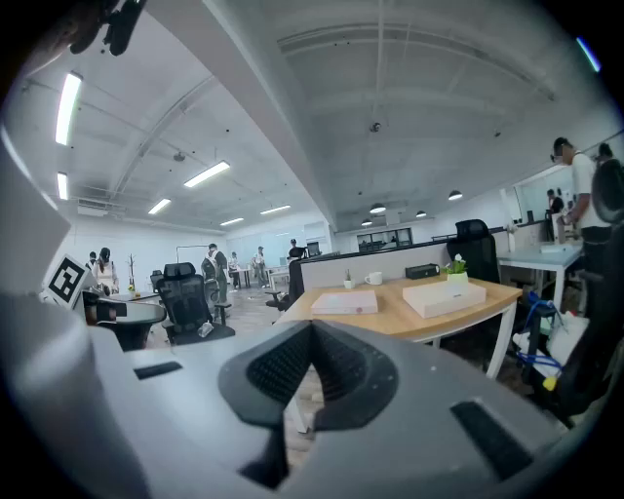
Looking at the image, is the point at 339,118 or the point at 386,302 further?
the point at 339,118

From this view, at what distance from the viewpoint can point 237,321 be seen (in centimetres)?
239.9

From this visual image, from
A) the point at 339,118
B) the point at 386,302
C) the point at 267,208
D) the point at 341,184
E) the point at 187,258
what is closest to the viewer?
the point at 386,302

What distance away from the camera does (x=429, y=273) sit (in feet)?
3.045

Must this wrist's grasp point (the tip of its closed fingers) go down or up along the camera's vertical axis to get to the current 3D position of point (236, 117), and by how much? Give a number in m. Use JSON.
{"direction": "up", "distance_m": 2.367}

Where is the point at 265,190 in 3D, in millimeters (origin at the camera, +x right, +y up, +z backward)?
(-1602, 1992, -4902)

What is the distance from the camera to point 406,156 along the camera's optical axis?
3.322m

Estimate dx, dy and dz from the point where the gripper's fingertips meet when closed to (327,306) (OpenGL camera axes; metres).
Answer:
(0.086, -0.240, -0.580)

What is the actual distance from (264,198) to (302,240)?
2.246m

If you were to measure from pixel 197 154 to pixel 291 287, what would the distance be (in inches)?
140.19

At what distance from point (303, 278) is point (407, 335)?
0.978 metres

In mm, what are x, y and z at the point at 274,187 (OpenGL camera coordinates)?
(-1260, 2044, -4801)

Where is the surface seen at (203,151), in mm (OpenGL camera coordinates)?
(-2385, 2112, -2484)

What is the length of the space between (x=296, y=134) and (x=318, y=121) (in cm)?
144.7

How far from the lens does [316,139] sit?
271.0 centimetres

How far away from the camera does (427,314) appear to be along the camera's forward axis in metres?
0.436

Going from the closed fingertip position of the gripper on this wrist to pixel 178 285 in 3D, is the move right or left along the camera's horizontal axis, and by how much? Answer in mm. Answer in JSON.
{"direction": "left", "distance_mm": 1362}

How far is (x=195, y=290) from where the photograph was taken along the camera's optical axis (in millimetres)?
1314

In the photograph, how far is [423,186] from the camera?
4.698 m

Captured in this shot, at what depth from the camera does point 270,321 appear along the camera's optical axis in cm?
232.1

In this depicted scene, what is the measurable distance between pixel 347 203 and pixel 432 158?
3.457m

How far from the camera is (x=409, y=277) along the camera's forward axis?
101.4 centimetres

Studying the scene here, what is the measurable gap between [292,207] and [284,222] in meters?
0.711

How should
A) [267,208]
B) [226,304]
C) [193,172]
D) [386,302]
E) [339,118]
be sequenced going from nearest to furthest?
[386,302]
[226,304]
[339,118]
[193,172]
[267,208]

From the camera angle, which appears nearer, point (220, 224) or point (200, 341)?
point (200, 341)

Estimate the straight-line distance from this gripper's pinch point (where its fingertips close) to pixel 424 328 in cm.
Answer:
53.4

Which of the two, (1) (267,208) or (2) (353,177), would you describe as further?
(1) (267,208)
